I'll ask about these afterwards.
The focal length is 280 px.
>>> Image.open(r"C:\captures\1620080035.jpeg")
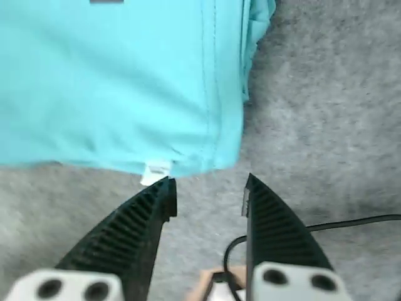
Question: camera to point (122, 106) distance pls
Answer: approx. 16.6 centimeters

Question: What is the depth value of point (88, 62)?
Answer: approx. 16.2 centimeters

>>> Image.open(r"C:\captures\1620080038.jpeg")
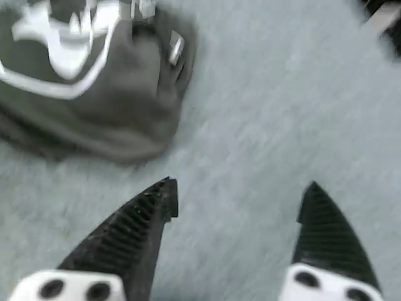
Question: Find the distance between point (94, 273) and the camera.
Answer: approx. 7.8 centimeters

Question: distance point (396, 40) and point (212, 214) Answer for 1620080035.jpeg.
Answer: approx. 14.7 centimeters

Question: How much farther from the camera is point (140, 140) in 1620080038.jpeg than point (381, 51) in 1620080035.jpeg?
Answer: 13.7 centimeters

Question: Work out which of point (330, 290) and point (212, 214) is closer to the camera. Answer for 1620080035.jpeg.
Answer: point (330, 290)

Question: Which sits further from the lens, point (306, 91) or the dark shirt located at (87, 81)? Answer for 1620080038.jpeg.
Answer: point (306, 91)

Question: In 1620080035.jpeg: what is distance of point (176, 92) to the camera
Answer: approx. 15.9 centimeters

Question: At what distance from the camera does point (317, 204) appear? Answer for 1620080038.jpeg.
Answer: approx. 11.2 centimeters

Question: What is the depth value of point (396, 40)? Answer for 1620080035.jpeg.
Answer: approx. 14.5 centimeters

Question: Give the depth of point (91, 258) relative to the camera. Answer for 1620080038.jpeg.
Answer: approx. 8.4 centimeters

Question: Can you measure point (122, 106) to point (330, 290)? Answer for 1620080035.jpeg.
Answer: approx. 13.5 centimeters

